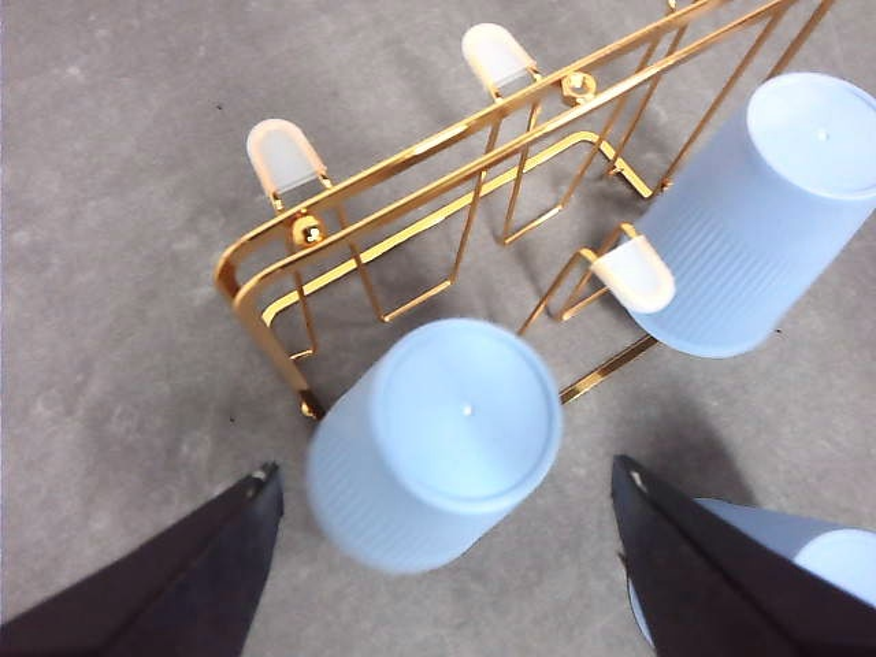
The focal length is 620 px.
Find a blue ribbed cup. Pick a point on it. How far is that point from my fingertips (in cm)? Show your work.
Where the fingertips would meet: pixel (453, 478), depth ≈ 12.3 cm
Blue ribbed cup: pixel (764, 205), depth ≈ 22.2 cm
Ahead = object depth − fingertip depth = 22.2 − 12.3 = 9.9 cm
Right of the fingertips ≈ 11.1 cm
Down from the fingertips ≈ -7.4 cm
Distance = √(ahead² + right² + down²) = √(9.9² + 11.1² + (-7.4)²) = 16.6 cm
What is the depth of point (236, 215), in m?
0.353
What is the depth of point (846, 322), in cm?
36.1
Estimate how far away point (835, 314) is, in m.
0.362
